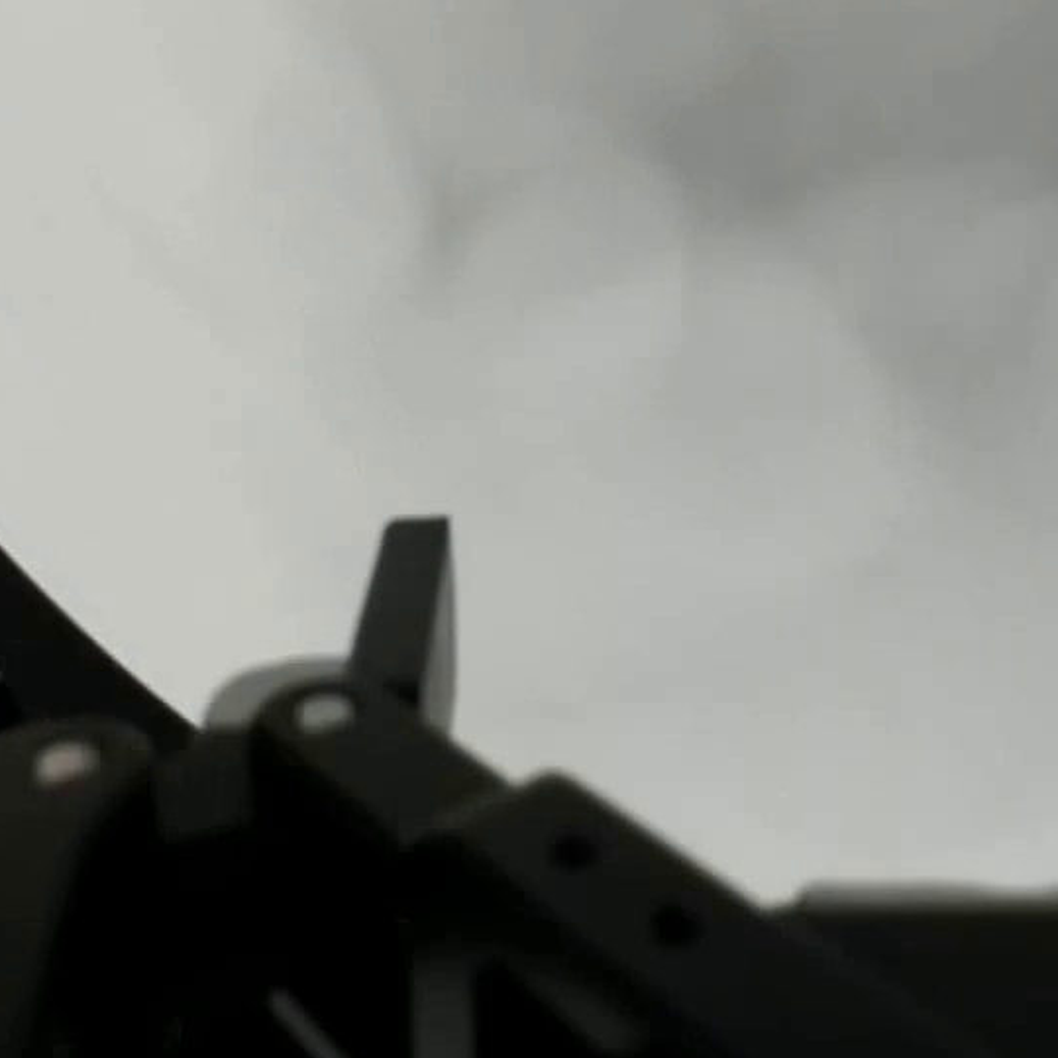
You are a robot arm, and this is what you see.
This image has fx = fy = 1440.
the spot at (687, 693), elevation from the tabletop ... 0 cm.
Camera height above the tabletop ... 27 cm.
